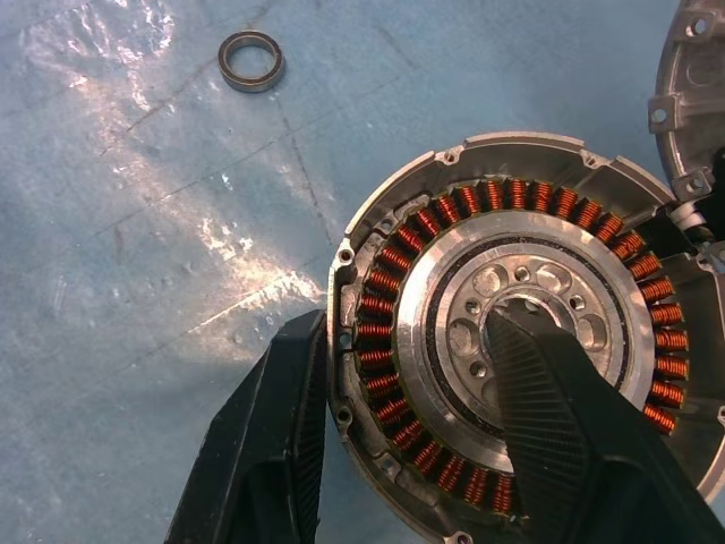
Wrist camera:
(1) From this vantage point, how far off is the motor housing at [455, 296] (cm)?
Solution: 9.8 cm
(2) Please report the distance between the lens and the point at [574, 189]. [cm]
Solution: 10.7 cm
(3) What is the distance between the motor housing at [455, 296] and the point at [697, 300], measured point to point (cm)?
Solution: 5.5 cm
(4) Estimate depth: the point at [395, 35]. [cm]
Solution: 14.3 cm
